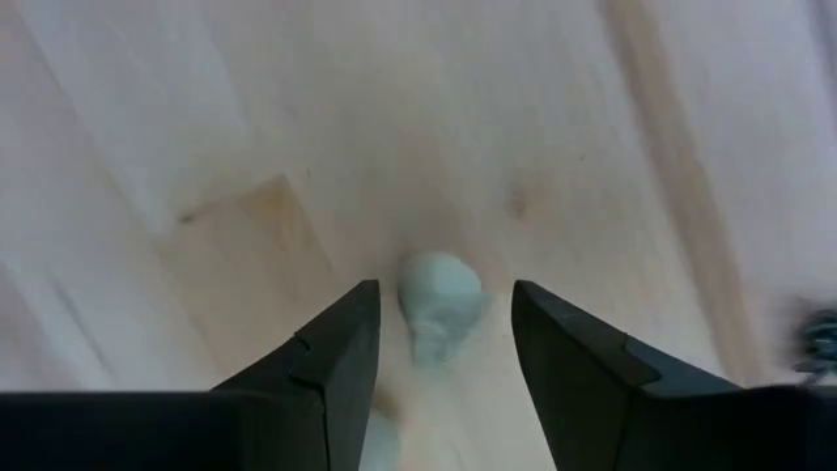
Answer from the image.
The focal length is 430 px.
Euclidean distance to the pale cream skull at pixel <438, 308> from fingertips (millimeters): 7
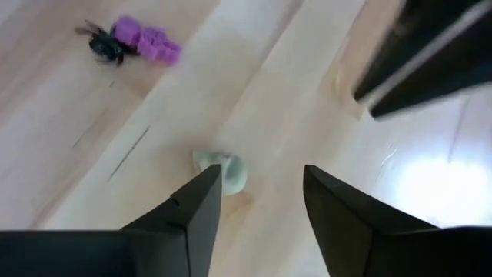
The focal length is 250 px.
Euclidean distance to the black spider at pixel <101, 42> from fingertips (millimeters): 112
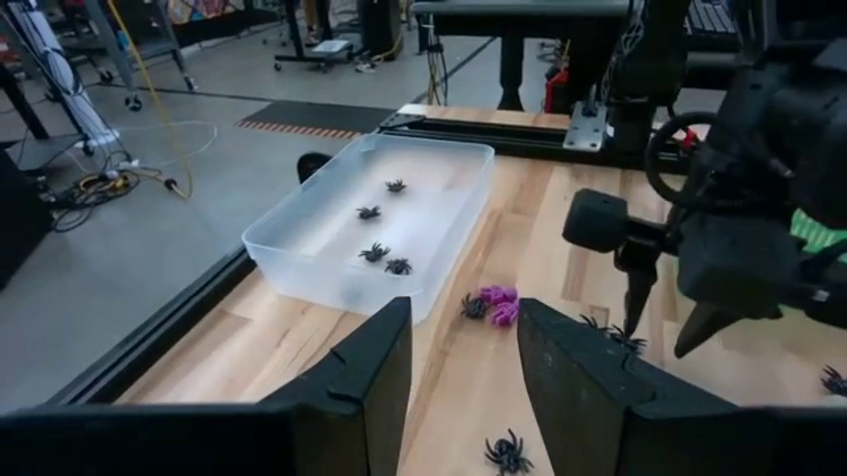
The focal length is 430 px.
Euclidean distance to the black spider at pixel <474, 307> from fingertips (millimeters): 286
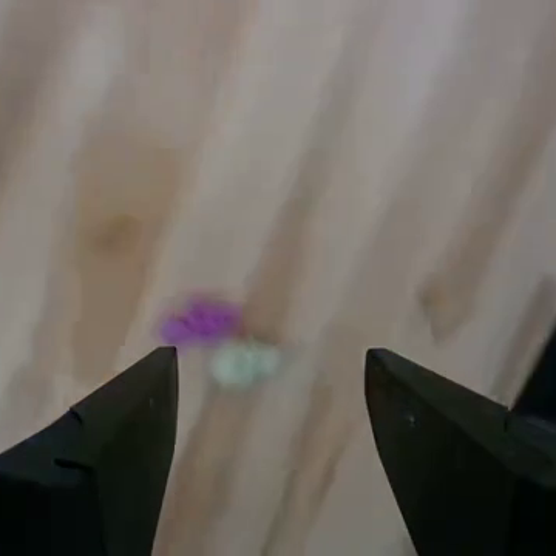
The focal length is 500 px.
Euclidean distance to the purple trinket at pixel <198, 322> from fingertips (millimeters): 118
